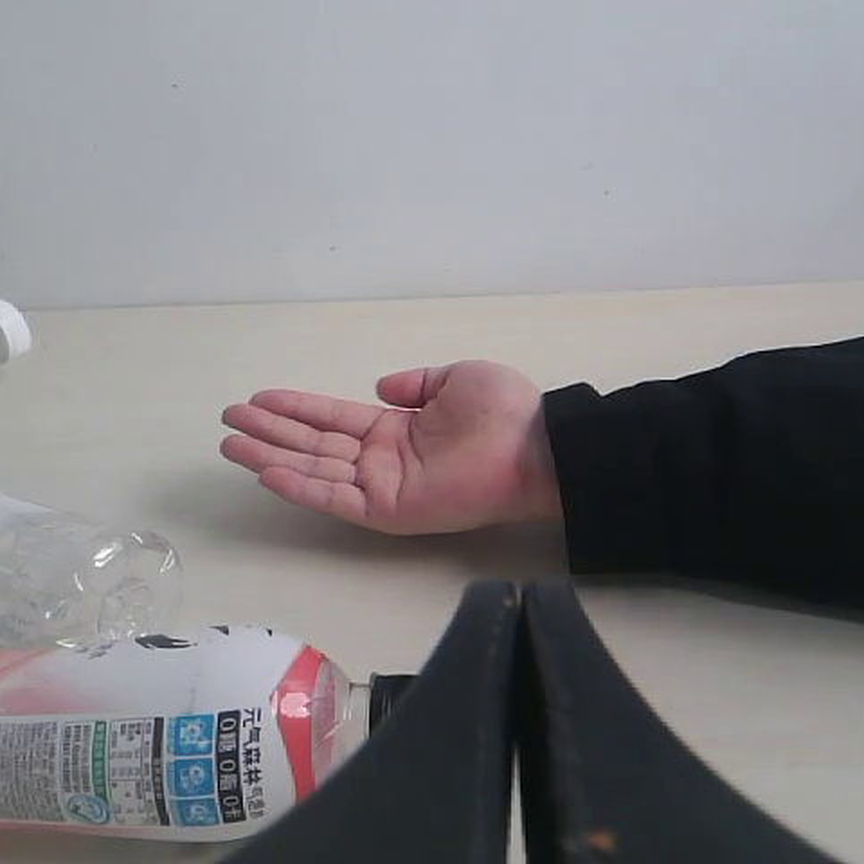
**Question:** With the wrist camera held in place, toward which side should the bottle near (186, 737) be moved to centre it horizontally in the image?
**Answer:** Right

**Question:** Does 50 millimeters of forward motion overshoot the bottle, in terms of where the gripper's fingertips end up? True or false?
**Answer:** False

